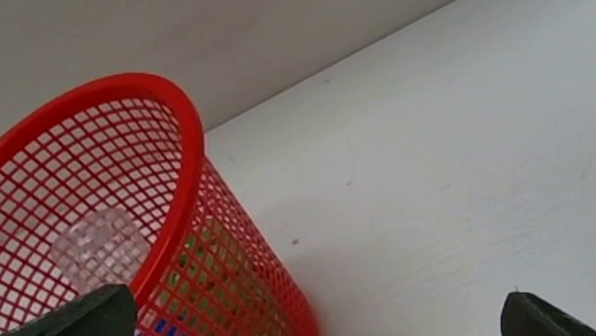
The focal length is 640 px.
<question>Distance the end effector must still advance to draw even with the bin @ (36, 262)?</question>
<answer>218 mm</answer>
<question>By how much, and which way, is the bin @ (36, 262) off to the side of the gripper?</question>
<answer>239 mm left</answer>
